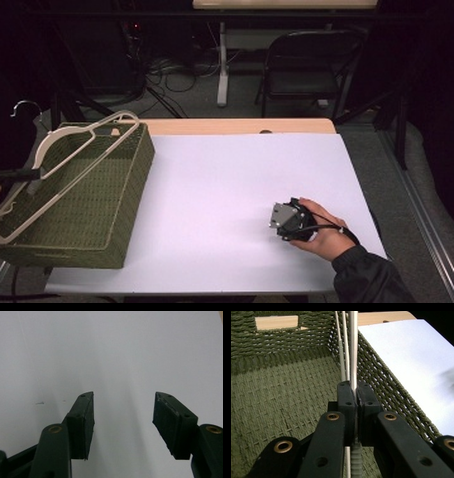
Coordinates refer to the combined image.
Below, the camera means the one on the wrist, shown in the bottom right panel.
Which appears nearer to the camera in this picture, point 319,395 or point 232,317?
point 232,317

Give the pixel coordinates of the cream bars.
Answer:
(352, 342)

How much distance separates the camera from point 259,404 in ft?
0.915

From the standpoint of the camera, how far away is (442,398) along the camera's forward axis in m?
0.475

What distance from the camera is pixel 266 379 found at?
308 millimetres

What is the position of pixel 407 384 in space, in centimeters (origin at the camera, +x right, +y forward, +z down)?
(19.6, 45.5, -3.0)

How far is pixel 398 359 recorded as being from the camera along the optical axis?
1.662 ft

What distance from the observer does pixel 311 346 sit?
387mm

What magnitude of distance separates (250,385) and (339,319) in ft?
0.769

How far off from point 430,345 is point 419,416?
53.1cm

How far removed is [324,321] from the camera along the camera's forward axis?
345 millimetres

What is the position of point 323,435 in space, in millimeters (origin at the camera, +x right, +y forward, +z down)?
(-8, 64, 17)

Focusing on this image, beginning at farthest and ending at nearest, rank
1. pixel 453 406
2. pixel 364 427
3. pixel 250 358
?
pixel 453 406
pixel 250 358
pixel 364 427

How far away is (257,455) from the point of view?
0.773 ft

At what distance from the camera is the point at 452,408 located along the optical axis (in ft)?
1.527

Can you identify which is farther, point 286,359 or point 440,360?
point 440,360

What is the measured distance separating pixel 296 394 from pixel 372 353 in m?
0.172

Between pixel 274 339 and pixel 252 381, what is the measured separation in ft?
0.324
